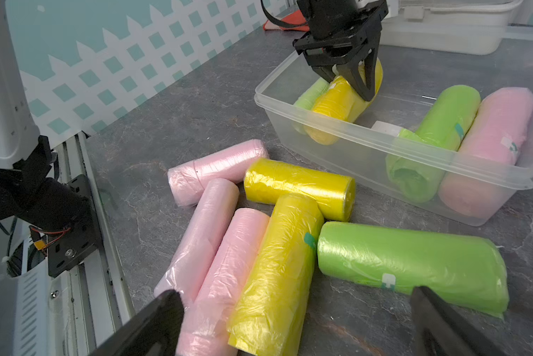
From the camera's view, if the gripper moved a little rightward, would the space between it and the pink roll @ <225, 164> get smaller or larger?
Larger.
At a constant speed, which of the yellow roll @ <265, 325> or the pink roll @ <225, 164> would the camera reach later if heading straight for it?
The pink roll.
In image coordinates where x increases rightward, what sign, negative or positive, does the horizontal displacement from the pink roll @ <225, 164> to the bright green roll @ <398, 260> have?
Positive.
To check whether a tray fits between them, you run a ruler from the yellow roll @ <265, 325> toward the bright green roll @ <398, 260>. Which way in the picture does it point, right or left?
Right.
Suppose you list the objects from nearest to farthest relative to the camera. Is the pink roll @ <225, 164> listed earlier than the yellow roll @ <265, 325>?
No.
